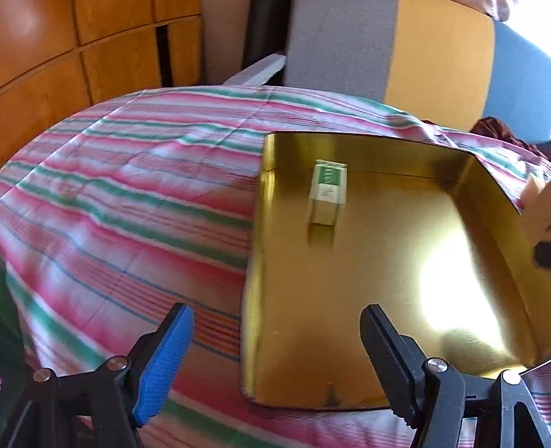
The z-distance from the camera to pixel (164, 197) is 12 in.
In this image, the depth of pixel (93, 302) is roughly 8 in.
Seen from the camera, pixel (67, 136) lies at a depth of 18 in.
